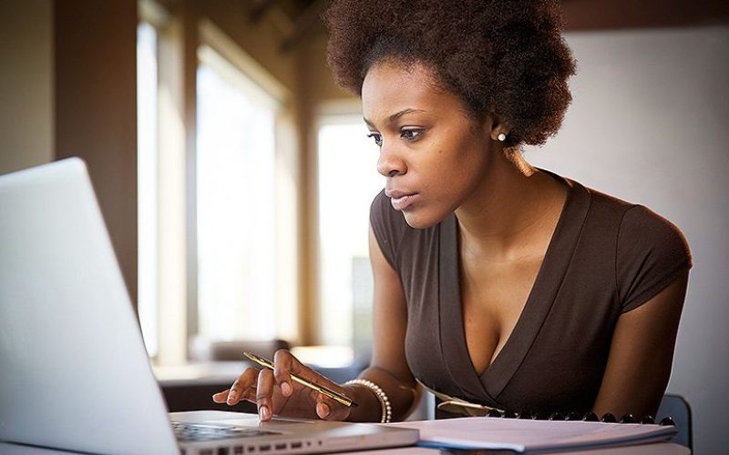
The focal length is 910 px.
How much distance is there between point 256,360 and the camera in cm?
126

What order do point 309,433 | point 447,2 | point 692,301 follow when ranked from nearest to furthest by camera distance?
point 309,433 < point 447,2 < point 692,301

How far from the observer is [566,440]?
840 mm

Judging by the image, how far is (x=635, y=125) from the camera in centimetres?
277

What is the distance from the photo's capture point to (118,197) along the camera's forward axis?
3.61 meters

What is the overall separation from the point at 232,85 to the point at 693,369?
17.6 ft

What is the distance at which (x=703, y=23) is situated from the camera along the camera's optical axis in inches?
108

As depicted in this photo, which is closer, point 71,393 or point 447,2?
point 71,393

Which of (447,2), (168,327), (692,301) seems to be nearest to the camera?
(447,2)

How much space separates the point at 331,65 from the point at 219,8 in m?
5.03

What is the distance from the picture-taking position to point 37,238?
841 mm

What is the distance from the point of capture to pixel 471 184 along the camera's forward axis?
1545mm

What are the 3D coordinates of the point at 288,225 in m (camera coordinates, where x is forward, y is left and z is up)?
(8.88, 0.74, 0.02)

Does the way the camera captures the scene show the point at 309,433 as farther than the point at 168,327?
No

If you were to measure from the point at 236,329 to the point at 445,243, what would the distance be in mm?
5617

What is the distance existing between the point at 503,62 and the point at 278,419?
0.77 m

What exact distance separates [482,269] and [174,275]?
436cm

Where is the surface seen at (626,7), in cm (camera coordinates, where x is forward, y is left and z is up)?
(283, -81, 68)

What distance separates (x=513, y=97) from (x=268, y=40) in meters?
6.60

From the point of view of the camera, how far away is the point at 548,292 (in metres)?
1.61

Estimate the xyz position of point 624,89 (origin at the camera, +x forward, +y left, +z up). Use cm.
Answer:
(279, -80, 42)

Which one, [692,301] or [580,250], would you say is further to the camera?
[692,301]

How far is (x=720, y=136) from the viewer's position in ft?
8.80
